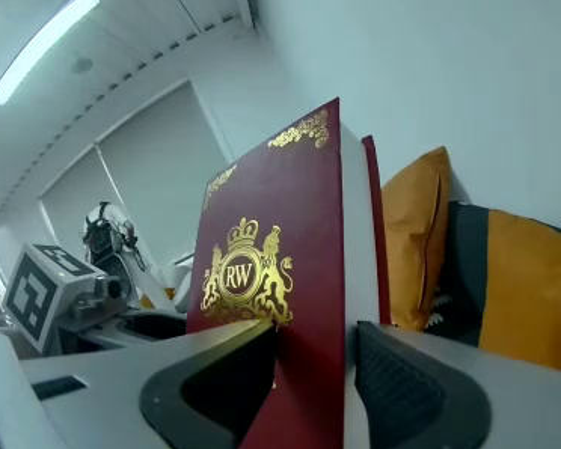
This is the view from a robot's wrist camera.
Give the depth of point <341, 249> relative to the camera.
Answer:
10.5 centimeters
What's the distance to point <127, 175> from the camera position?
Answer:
304.4 centimeters
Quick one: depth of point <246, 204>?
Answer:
14.8 centimeters
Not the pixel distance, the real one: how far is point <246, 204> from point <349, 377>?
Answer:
11.5 centimeters
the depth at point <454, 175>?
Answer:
53.7 centimeters
